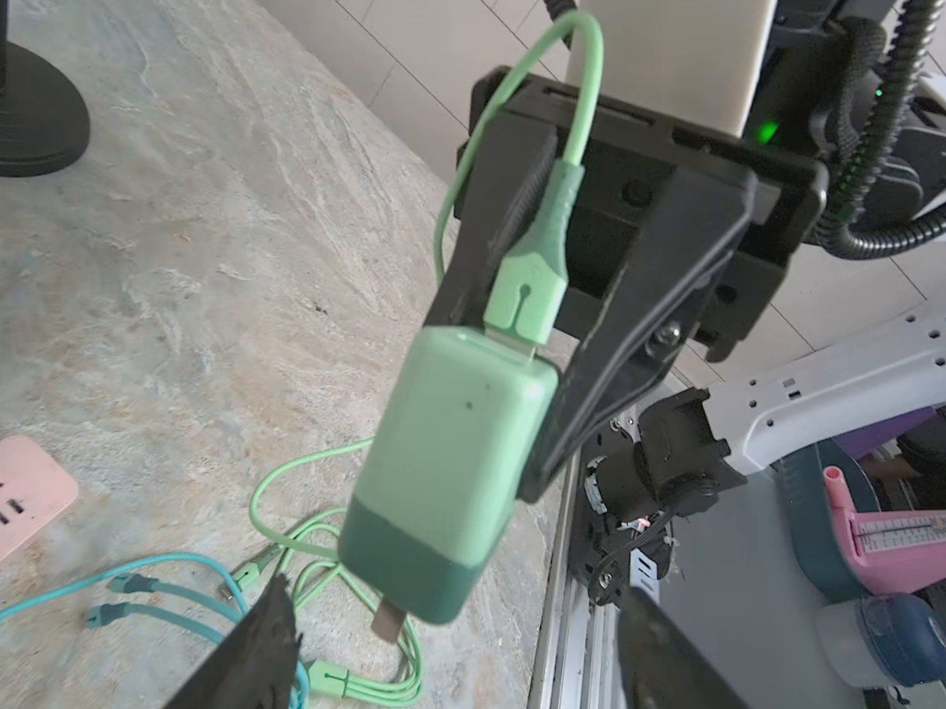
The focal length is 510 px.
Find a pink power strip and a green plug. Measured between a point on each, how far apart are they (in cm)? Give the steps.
Pink power strip: pixel (1, 497), depth ≈ 24.1 cm
Green plug: pixel (528, 290), depth ≈ 10.8 cm
Difference across the image ≈ 24.4 cm
Depth difference = 24.1 − 10.8 = 13.3 cm
Distance = √(difference across the image² + depth difference²) = √(24.4² + 13.3²) = 27.8 cm
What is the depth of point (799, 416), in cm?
40.5
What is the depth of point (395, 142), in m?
0.647
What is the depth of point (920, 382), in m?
0.361
